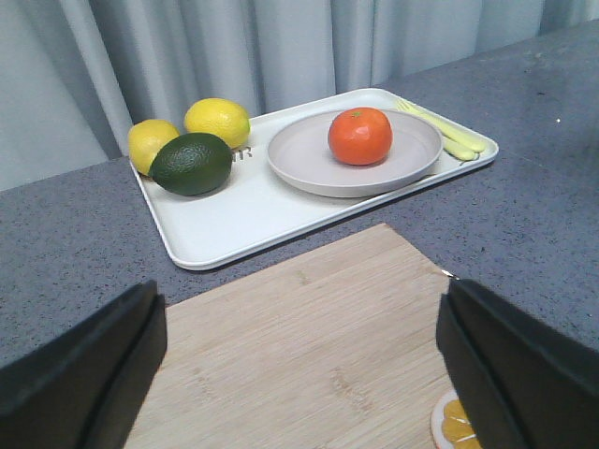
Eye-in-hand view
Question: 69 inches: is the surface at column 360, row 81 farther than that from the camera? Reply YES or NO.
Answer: NO.

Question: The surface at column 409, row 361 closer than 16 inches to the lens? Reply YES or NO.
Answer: YES.

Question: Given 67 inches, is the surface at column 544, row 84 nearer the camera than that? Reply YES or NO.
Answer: YES.

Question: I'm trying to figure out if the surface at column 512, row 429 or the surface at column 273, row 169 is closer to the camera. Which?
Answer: surface at column 512, row 429

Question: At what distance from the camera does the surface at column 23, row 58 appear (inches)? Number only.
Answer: 19.9

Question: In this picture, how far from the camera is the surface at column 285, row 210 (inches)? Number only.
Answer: 18.6

